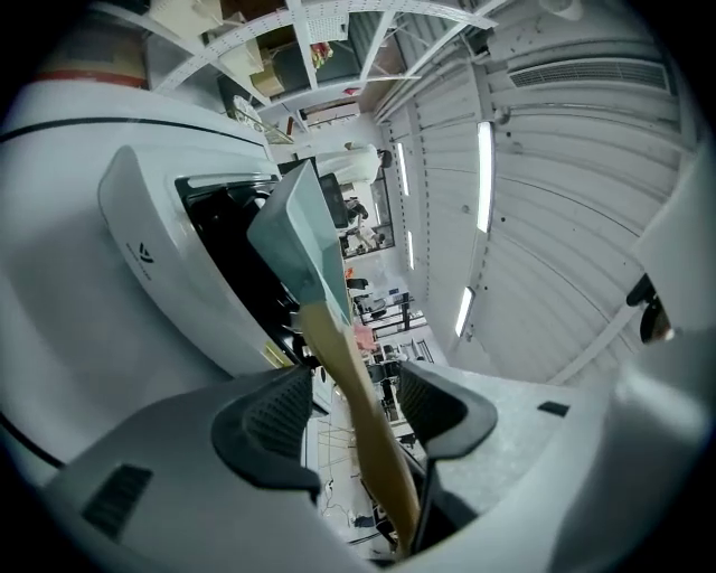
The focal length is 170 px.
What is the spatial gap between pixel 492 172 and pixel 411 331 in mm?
4273

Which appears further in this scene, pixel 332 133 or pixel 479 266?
pixel 332 133

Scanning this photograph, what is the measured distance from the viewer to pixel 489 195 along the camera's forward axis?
1419mm

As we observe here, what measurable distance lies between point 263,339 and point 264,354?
0.52 inches

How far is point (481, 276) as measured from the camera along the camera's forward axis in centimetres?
248.3

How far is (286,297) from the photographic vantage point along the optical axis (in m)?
0.187

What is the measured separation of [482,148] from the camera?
1.213 metres

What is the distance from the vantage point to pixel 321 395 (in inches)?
8.38

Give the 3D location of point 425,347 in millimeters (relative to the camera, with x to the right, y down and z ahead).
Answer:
(1900, 1806, 4425)

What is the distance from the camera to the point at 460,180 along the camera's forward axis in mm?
2318

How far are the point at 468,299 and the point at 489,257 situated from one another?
735 millimetres

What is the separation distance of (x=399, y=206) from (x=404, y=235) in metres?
0.778

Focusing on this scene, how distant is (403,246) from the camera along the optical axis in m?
4.483

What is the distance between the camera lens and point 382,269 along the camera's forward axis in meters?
4.639

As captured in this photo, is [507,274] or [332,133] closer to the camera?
[507,274]

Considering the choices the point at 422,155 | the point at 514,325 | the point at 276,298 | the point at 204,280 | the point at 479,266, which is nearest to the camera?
the point at 204,280

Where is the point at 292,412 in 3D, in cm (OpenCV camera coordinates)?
(-4.0, 7.8, 8.4)

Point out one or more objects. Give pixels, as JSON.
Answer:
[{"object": "pan", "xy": [298, 235]}, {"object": "handle", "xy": [359, 416]}]
